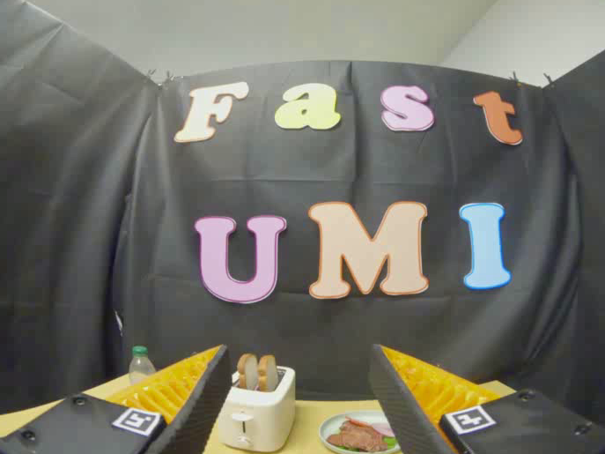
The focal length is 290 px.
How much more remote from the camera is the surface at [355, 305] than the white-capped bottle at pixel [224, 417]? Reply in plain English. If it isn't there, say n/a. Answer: n/a
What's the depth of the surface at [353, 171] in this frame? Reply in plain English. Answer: Maybe 93.3 cm.
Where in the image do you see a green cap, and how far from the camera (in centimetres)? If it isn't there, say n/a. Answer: [140, 351], 46.5 cm
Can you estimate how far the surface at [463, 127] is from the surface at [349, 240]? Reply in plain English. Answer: It's about 69.4 cm.
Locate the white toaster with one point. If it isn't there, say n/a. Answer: [259, 418]
